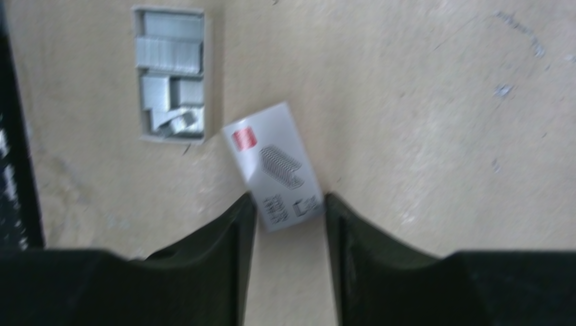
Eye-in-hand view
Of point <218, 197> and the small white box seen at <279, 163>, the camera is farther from point <218, 197>.
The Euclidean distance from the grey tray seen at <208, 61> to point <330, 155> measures 7.1cm.
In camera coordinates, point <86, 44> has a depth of 13.5cm.
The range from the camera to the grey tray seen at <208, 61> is 13.0cm.
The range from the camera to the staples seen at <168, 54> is 12.3cm.
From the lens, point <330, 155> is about 14.6cm away.
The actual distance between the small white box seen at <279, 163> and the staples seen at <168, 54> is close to 6.5cm.
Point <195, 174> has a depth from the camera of 15.1cm.
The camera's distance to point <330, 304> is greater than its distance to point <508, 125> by 3.2cm.
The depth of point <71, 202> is 15.8cm.
